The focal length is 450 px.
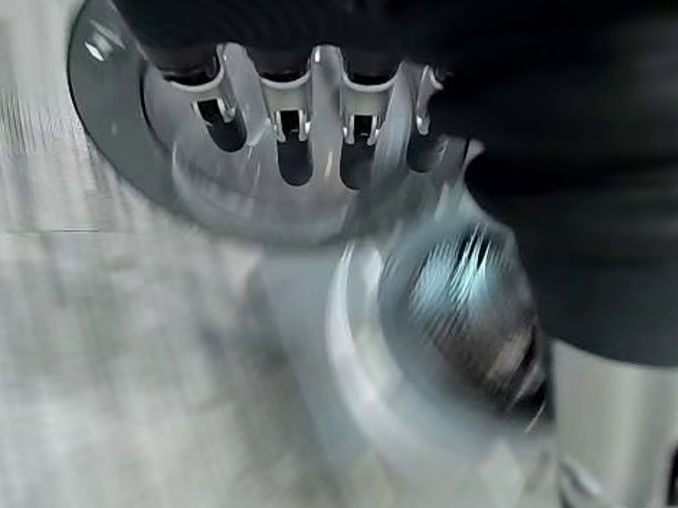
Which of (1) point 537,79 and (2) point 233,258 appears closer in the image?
(1) point 537,79

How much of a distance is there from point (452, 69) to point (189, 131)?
0.192m

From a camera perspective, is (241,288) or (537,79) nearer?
(537,79)

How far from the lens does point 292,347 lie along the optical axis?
2.759ft

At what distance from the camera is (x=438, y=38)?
0.210 ft

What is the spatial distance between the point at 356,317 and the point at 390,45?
2.148 ft

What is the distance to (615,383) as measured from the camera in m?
0.066

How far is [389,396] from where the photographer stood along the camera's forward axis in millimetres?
702

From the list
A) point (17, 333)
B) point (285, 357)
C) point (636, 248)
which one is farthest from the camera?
point (285, 357)

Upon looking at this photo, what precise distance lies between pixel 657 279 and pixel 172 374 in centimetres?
75.1

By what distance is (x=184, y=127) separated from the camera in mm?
228

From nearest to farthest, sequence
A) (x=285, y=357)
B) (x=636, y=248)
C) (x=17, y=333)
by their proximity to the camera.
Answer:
1. (x=636, y=248)
2. (x=17, y=333)
3. (x=285, y=357)

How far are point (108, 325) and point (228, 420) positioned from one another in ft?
0.797

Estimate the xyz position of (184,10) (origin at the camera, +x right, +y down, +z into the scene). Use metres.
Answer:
(-0.030, -0.047, 0.087)

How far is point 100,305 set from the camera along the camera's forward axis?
69.1 cm

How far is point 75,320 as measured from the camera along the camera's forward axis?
663 millimetres

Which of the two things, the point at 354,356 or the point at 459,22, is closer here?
the point at 459,22

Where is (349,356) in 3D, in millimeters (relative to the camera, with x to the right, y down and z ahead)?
(16, 171, 746)

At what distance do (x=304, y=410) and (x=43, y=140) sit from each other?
65.0 centimetres

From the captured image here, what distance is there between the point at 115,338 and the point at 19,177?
0.296 meters

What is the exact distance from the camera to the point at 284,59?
0.126 m

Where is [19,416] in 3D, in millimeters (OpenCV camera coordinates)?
(-414, 211, 581)

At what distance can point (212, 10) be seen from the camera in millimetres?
86
